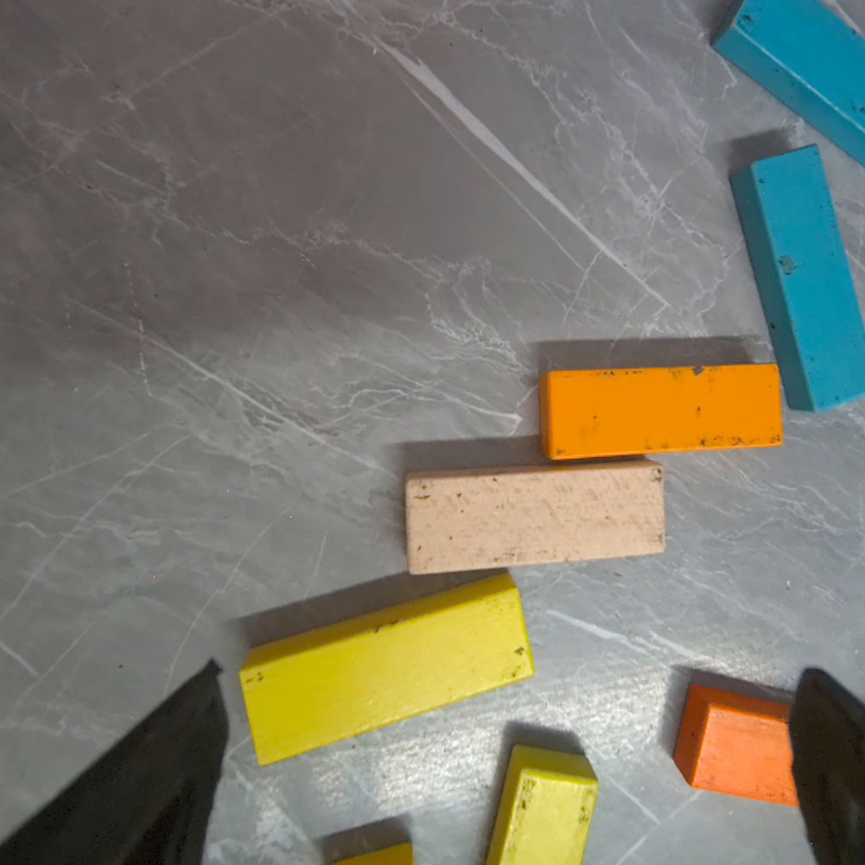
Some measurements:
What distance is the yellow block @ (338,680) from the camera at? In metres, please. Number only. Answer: 0.180
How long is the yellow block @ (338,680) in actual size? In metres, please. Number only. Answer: 0.087
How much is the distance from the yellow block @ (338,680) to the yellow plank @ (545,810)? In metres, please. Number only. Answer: 0.080
